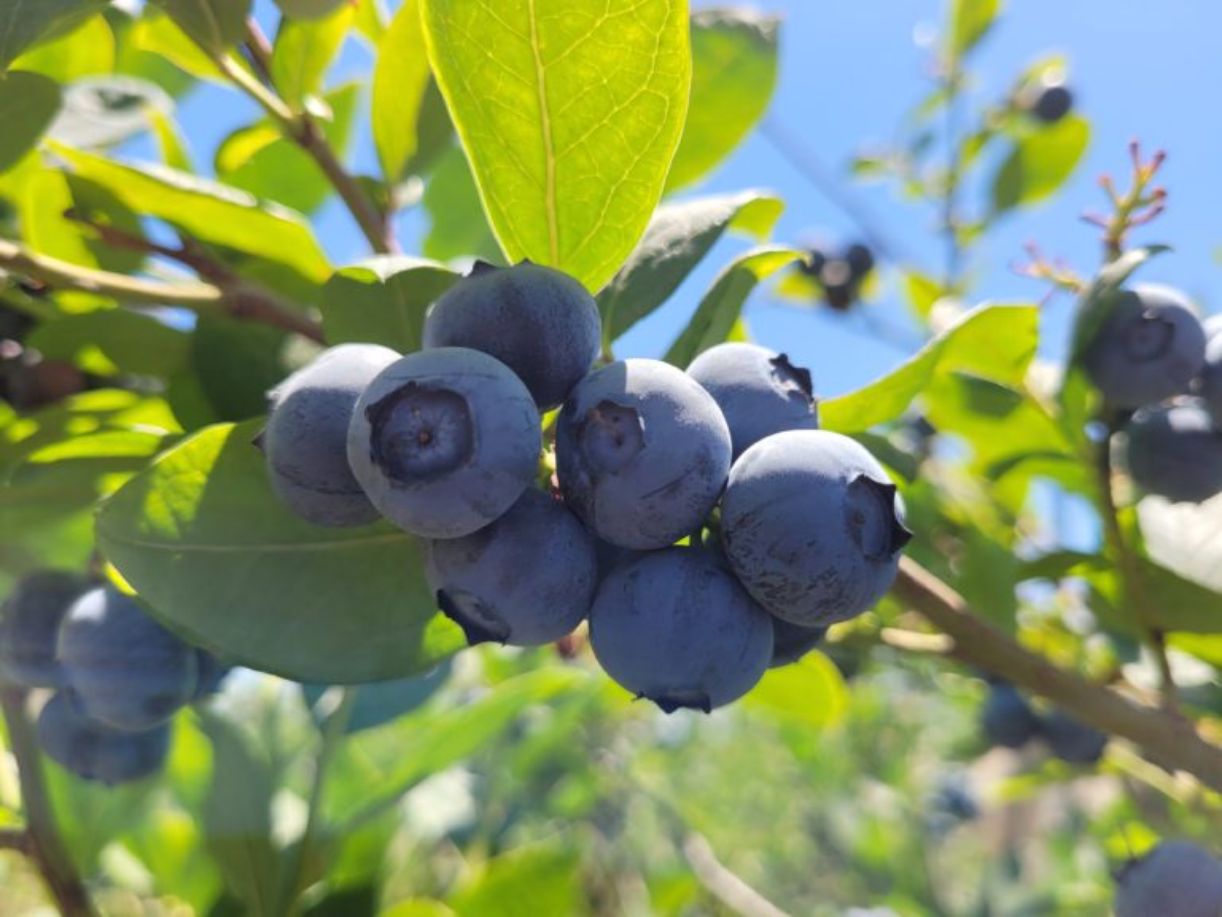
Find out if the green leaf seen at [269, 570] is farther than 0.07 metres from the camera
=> yes
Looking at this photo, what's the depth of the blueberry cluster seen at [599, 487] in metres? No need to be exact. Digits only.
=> 0.14
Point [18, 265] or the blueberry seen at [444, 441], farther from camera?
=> point [18, 265]
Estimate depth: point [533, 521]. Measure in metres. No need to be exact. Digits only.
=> 0.14
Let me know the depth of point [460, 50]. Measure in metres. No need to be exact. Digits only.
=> 0.15
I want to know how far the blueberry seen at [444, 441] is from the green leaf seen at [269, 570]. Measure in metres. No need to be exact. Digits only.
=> 0.03
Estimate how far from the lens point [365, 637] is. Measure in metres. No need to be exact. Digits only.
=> 0.16
